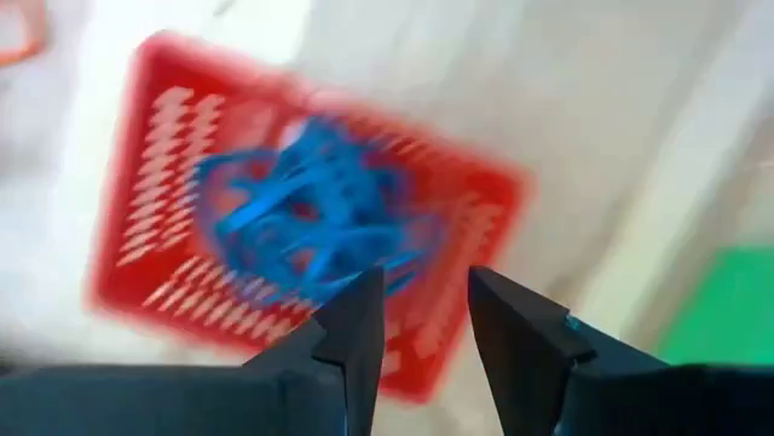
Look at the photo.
Q1. Report the distance the red basket located at [159, 158] lies ahead of the fingertips along the gripper's heading. Report lengths in centimetres.
A1. 6.6 centimeters.

Q2. Relative to the hand, does the red basket located at [159, 158] fall on the left or right?
A2. Left.

Q3. how about the red basket located at [159, 158], up or down from the gripper's centerline in the gripper cam?
A3. Up.

